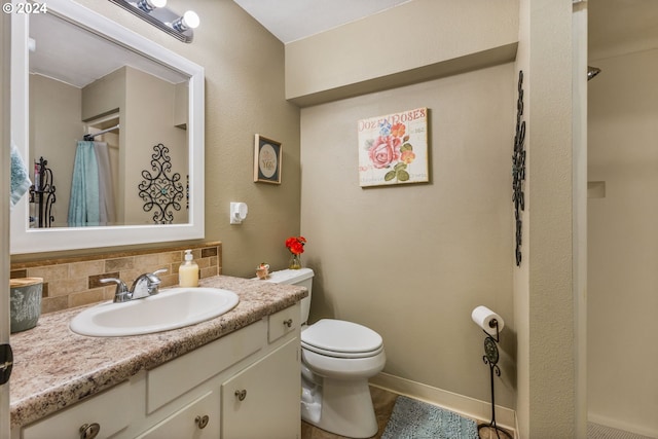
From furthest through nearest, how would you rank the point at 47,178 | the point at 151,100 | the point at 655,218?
1. the point at 655,218
2. the point at 151,100
3. the point at 47,178

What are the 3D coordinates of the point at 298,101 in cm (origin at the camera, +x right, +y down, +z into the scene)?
(-23, -88, 211)

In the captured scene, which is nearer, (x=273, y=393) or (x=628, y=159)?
(x=273, y=393)

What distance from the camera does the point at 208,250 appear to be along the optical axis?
1488 millimetres

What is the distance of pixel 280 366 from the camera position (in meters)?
1.12

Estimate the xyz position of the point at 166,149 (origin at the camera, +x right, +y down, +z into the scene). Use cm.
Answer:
(-78, -33, 134)

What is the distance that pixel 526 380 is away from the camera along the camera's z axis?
1.14m

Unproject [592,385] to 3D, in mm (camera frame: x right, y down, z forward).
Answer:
(1549, 972, 1655)

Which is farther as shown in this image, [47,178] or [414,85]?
[414,85]

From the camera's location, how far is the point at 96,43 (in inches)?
43.4

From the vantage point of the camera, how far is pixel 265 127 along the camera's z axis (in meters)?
1.90

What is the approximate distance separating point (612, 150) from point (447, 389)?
1.70 meters

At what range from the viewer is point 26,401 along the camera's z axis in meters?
0.49

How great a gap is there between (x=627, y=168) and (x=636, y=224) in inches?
12.7

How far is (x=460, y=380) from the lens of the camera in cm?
169

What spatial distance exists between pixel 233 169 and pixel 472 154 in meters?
1.41

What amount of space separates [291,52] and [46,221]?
1.79 metres

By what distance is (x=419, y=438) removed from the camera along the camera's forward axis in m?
1.47

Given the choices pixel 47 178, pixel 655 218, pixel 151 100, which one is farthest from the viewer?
pixel 655 218

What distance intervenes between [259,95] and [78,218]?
1240 millimetres

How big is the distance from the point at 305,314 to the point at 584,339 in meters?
1.39

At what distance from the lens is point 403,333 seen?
1853mm
